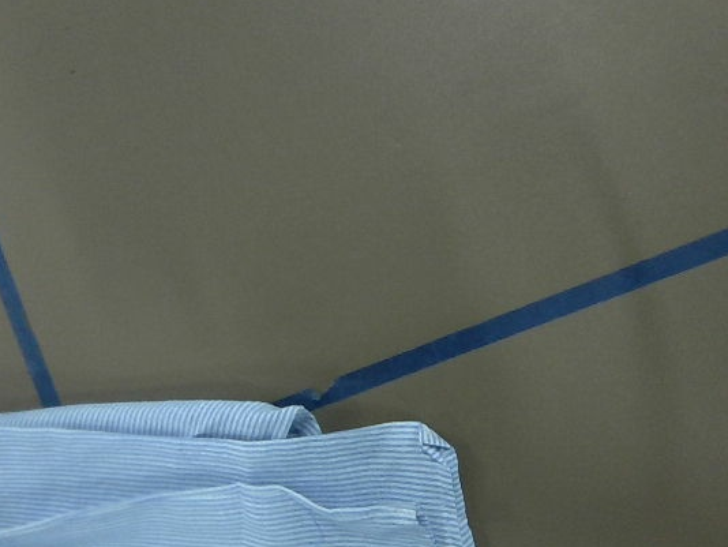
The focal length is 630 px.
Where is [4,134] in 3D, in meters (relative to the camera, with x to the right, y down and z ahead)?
(-0.177, -0.069, 0.313)

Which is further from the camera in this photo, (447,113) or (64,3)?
(64,3)

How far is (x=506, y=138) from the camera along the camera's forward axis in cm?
26.4

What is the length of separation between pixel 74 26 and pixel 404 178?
6.98 inches

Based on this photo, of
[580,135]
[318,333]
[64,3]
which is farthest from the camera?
[64,3]

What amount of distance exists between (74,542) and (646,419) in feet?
0.857

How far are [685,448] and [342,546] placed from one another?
5.76 inches

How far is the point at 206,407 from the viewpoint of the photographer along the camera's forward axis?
0.922ft

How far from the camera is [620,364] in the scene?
25.7cm

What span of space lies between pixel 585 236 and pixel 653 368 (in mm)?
60

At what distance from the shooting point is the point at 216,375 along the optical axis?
0.967 feet

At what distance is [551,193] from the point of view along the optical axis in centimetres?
26.1

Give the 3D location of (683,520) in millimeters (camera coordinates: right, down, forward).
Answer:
(129, 100, 253)

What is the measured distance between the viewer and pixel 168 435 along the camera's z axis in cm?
28.9

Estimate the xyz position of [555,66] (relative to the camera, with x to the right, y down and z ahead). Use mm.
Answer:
(80, -87, 259)

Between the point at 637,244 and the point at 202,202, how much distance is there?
0.192 metres

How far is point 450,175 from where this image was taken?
26.9cm

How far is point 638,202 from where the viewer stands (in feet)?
0.833

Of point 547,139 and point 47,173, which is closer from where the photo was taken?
point 547,139

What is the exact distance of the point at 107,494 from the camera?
29.7cm

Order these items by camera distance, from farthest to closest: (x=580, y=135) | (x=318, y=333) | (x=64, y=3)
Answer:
(x=64, y=3)
(x=318, y=333)
(x=580, y=135)

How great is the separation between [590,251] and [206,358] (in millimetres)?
177

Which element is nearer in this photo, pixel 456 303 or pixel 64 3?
pixel 456 303
